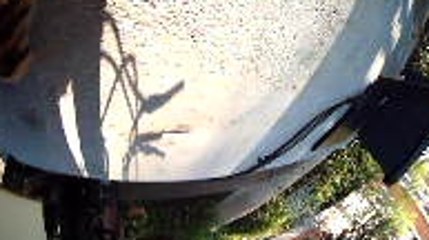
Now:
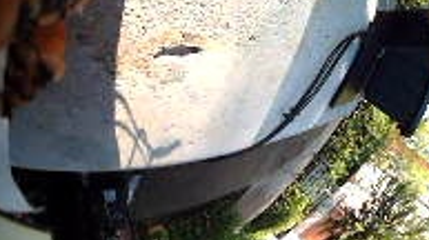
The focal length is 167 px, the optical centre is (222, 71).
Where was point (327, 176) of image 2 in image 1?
[313, 197]
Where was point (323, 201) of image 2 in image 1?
[304, 219]
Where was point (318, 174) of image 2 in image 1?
[305, 193]
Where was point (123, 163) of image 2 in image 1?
[128, 179]
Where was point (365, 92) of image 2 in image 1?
[359, 133]
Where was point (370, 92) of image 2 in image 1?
[363, 135]
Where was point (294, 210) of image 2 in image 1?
[274, 221]
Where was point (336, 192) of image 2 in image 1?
[319, 214]
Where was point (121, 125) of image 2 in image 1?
[132, 162]
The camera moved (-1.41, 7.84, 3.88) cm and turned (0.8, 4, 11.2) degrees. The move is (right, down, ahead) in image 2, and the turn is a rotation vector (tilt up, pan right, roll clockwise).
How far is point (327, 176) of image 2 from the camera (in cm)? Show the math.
Match in image 1: (313, 197)
Lens distortion: too large to triangulate
Depth by eye ≈ 329.1 cm
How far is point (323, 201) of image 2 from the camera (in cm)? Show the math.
Match in image 1: (304, 219)
Lens distortion: too large to triangulate
Depth by eye ≈ 364.4 cm
